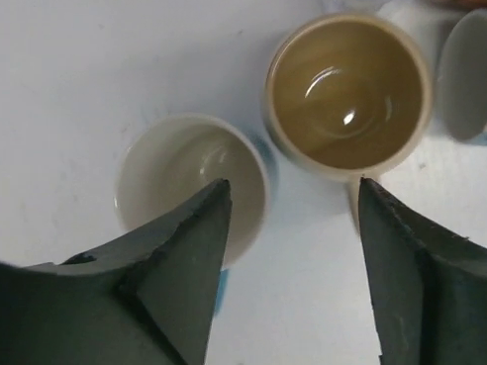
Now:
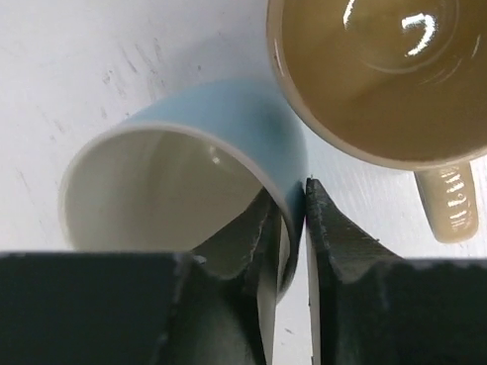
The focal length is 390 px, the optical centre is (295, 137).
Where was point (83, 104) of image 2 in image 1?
[99, 147]
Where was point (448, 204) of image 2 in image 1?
hidden
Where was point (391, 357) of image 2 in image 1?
on the gripper
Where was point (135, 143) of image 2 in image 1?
[166, 153]
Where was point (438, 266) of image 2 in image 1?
on the gripper
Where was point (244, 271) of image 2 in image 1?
on the gripper
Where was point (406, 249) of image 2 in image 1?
[340, 279]
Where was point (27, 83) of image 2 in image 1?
[55, 128]
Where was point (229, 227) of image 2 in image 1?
on the gripper
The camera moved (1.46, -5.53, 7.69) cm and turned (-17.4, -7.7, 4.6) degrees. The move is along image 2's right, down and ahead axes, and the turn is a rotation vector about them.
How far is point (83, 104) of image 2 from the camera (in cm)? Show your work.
Same point in image 1: (99, 147)
Lens distortion: small
Without the rotation = (99, 147) rotated by (17.4, 7.7, -4.6) degrees = (153, 42)
Shift in x = 153 - 83 = 70 px
Pixels from centre = 153 - 295 = -142 px
Depth = (focal length * move right - pixels from centre * move ahead) / shift = (390 * 1.46 - (-142) * 7.69) / 70 = (569.4 - (-1091.98)) / 70 = 1661.38 / 70 = 23.7 cm
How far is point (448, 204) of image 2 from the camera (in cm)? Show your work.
Same point in image 1: hidden, so can't triangulate
Depth: about 13.7 cm
